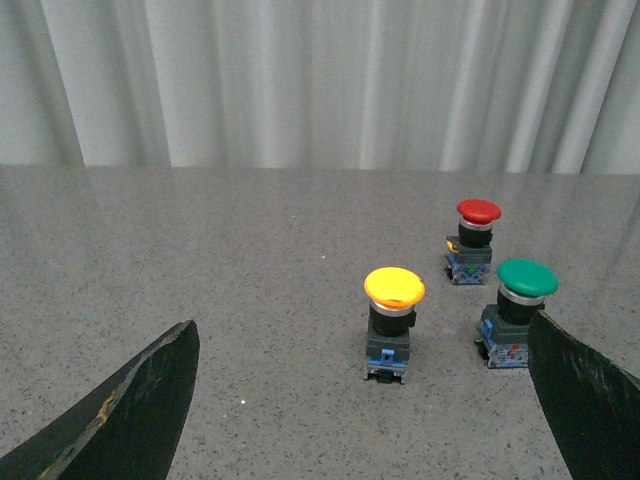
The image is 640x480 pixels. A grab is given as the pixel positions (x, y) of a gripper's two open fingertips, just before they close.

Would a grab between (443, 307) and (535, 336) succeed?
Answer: No

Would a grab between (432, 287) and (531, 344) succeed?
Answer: No

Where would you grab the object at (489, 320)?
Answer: [[474, 293], [563, 322]]

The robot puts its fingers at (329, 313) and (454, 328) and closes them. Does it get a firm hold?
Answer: Yes

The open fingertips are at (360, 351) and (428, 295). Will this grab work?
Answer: Yes

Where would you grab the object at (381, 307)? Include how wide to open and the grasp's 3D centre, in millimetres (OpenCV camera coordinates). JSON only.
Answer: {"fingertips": [[347, 311], [435, 325]], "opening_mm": 60, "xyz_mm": [49, 50, 274]}

